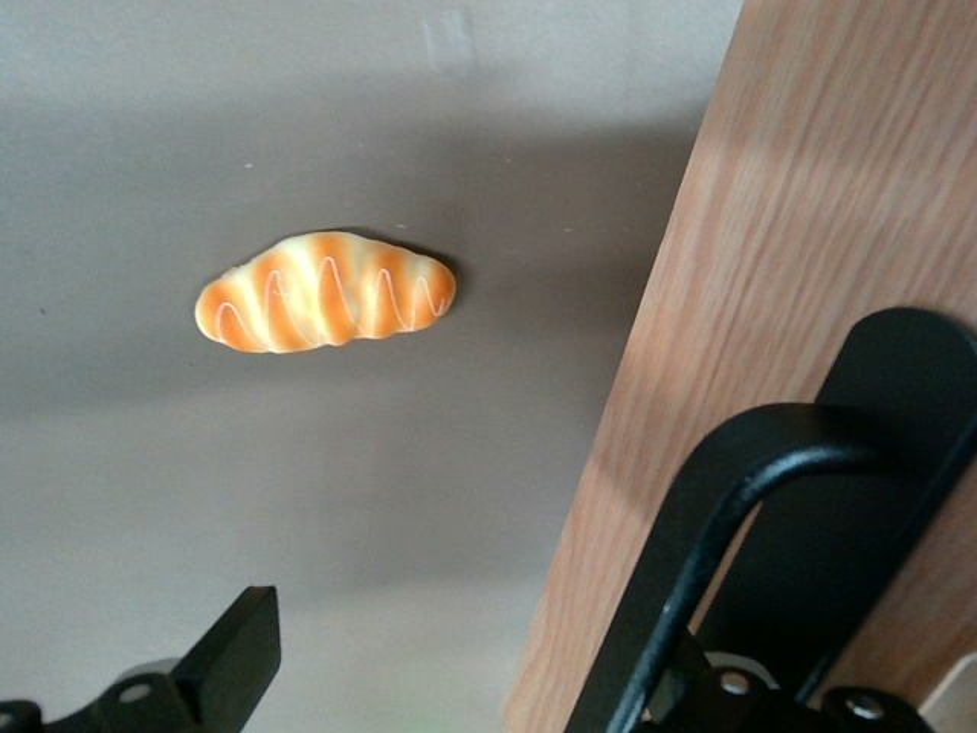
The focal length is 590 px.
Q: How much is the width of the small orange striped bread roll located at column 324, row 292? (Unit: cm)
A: Approx. 6.0 cm
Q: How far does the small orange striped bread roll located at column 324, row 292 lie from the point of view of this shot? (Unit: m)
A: Approx. 0.301 m
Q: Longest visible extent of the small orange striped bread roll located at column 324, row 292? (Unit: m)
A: Approx. 0.136 m
